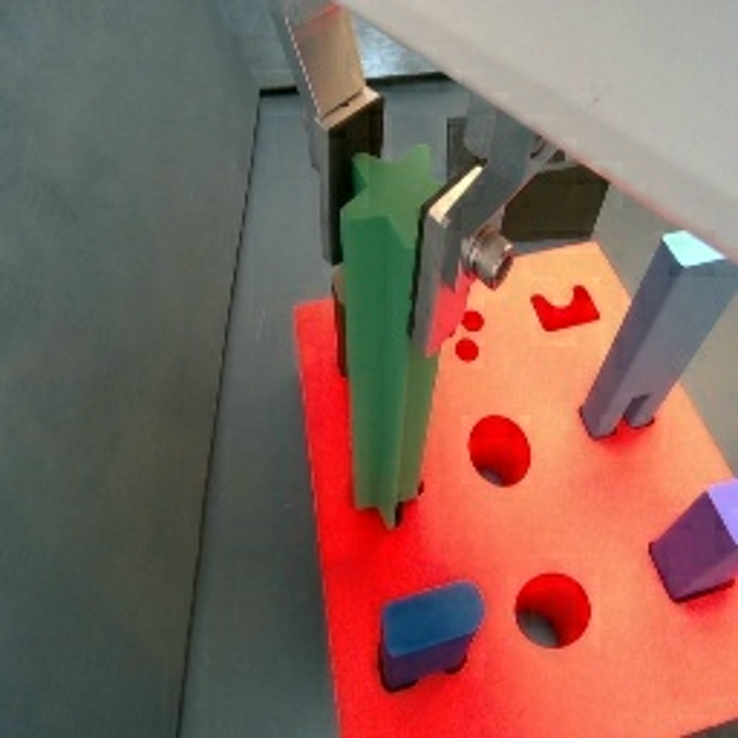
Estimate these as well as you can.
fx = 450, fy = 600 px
Is the red board at (x=621, y=485) or point (x=678, y=258) the nearer one?
point (x=678, y=258)
How much distance separates the camera from point (x=503, y=583)? In meters, please. Number only.
0.225
Is point (x=353, y=580) more remote from the camera than point (x=676, y=240)? Yes or no?
yes
What's the z-distance of point (x=41, y=497) from the camera? In meters, please. Number only.
0.228
